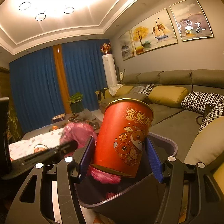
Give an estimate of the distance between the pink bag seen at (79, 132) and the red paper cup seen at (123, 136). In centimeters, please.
Approximately 11.4 cm.
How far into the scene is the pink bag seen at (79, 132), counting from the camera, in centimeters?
Approximately 18.9 cm.
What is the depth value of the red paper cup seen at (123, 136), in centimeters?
Approximately 10.2 cm.
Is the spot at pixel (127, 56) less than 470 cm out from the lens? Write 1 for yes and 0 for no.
1
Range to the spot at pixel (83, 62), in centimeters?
Approximately 299.5 cm.
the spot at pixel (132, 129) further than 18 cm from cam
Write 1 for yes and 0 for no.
0
